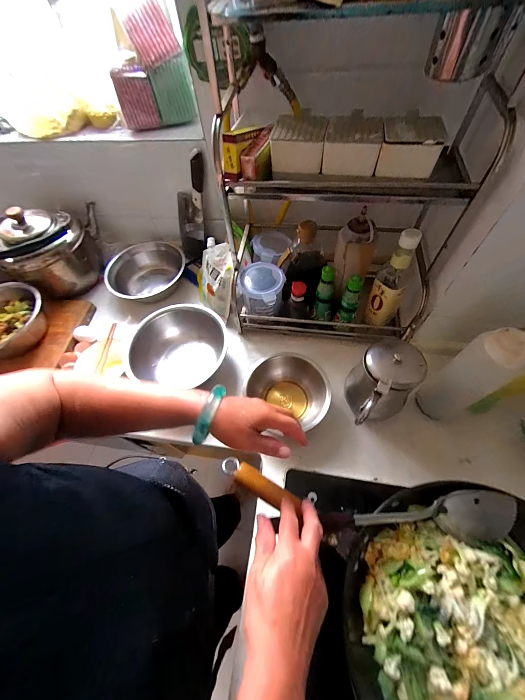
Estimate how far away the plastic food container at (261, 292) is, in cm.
64.1
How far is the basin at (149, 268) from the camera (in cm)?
80.2
